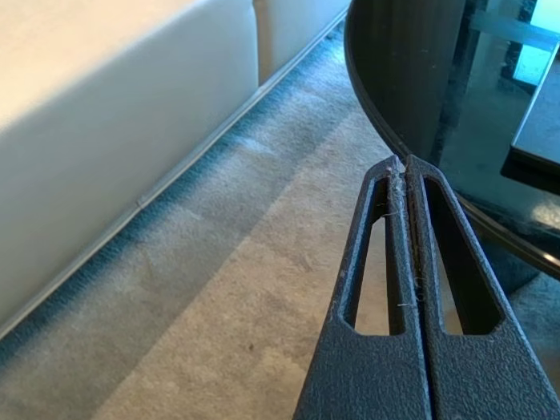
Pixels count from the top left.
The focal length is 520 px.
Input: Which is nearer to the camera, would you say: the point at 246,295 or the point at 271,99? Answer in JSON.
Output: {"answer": "point at 246,295"}
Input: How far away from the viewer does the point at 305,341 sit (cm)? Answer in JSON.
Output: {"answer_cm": 89.6}
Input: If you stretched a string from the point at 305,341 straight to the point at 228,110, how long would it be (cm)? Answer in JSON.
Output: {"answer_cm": 48.8}
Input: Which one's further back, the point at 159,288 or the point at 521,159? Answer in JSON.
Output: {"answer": "point at 159,288"}
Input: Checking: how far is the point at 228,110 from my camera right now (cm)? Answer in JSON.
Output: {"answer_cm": 108.9}
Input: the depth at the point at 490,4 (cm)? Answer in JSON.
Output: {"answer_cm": 76.3}
